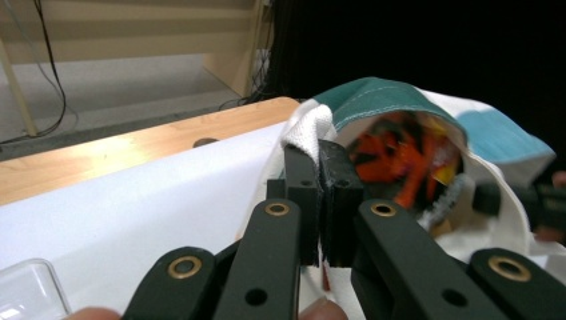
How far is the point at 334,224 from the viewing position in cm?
8.1

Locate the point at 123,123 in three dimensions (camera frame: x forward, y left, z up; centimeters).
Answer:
(149.9, 82.4, 18.8)

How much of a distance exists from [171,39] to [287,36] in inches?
23.08

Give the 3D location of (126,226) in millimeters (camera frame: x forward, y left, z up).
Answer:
(290, 157, -67)

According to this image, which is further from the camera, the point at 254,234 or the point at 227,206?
the point at 227,206

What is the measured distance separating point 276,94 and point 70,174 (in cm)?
130.2

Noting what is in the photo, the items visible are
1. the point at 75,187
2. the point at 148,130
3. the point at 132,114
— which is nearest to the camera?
the point at 75,187

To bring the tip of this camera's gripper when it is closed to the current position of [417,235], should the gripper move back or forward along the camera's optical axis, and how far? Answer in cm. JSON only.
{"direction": "back", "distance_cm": 5.0}

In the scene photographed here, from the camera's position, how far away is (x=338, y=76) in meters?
1.367

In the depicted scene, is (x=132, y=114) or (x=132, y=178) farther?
(x=132, y=114)

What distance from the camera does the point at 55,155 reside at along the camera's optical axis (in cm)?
36.4

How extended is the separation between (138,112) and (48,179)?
140.0 centimetres

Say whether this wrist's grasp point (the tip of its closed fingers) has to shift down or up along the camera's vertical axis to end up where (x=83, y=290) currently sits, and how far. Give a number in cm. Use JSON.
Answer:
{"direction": "down", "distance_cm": 10.2}

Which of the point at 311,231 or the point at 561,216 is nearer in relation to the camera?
the point at 311,231

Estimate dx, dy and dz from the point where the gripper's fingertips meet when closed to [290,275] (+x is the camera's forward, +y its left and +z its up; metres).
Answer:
(-0.060, 0.009, -0.014)

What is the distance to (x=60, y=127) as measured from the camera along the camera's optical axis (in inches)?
54.18

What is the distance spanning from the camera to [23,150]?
1227mm

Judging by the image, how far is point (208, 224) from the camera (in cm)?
31.1

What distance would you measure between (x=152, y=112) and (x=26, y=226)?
1.474 meters

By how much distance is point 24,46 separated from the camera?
1084 mm

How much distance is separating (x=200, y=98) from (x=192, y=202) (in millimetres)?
1649

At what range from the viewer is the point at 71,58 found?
120.1cm

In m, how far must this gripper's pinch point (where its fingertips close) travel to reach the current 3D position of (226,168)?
0.284

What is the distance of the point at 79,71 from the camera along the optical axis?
181.0 centimetres

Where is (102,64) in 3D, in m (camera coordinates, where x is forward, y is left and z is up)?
(1.931, 1.209, 0.639)

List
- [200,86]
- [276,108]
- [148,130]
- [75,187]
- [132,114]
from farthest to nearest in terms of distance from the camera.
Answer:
[200,86], [132,114], [276,108], [148,130], [75,187]

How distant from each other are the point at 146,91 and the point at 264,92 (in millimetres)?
783
